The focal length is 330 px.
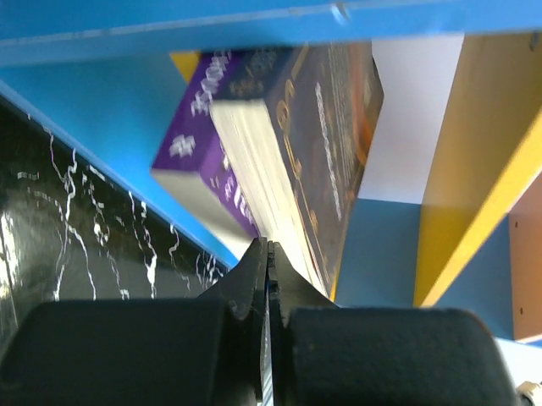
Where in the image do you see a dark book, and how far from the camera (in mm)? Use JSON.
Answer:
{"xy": [326, 127], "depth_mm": 159}

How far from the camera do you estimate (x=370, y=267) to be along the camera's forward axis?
21.70 inches

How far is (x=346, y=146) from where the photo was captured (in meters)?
0.205

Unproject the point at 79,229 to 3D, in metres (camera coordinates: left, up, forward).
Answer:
(0.147, -0.018, 0.249)

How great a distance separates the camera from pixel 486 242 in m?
0.519

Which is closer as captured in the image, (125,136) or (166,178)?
(166,178)

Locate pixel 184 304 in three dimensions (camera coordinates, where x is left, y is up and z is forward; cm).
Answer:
(0.9, -1.0, 3.4)

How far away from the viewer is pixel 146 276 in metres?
0.325

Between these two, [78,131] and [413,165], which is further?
[413,165]

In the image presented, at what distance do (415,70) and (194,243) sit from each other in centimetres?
40.1

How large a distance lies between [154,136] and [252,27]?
218 millimetres

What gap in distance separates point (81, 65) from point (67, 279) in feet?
0.508

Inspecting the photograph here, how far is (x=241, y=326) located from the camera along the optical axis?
4.3 centimetres

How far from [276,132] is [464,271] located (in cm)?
51.7

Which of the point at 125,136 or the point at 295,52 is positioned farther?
the point at 125,136

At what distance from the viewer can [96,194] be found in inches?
10.26

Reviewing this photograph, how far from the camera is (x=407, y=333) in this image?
0.032m

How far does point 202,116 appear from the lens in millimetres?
112

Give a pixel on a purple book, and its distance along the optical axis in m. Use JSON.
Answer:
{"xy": [199, 127], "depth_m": 0.110}
